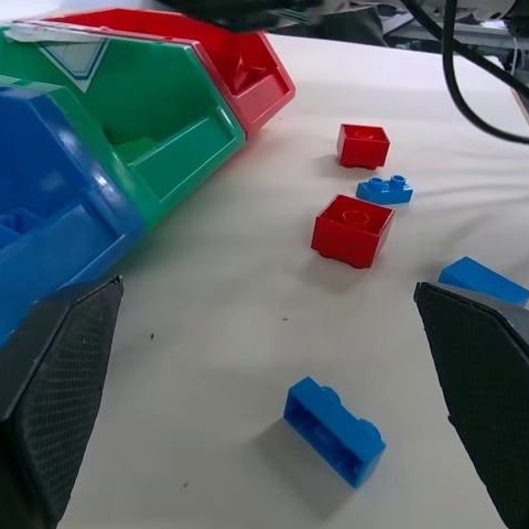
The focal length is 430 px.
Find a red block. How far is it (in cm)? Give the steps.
Position in the image: (352, 228)
Edges: (316, 218), (384, 242)
Size in the image = sqrt((384 - 316)^2 + (242 - 218)^2) = 72 px
Physical size: about 3.5 cm
Distance = focal length * physical size / size in the image = 430 * 3.5 / 72 = 20.9 cm
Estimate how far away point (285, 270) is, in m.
0.217
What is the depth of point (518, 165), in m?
0.329
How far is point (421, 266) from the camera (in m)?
0.224
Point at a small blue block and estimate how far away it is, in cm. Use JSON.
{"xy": [466, 274], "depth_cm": 19.6}
